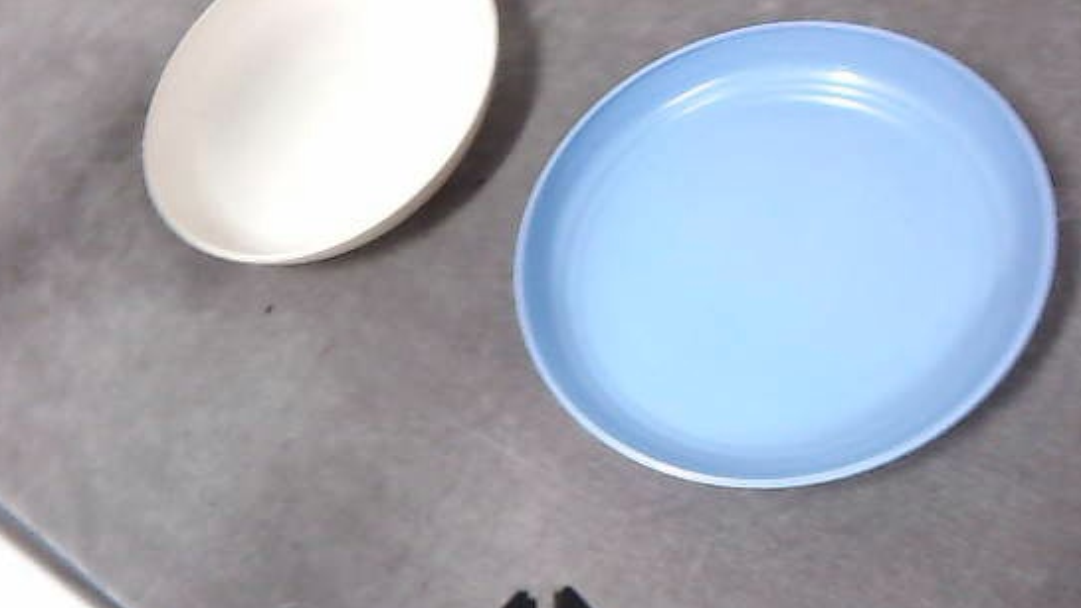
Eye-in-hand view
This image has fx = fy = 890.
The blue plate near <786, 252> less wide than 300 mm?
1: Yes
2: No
1
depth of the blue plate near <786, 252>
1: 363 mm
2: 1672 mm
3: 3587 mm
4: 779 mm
1
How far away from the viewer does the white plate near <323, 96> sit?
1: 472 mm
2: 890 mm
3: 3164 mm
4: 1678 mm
1
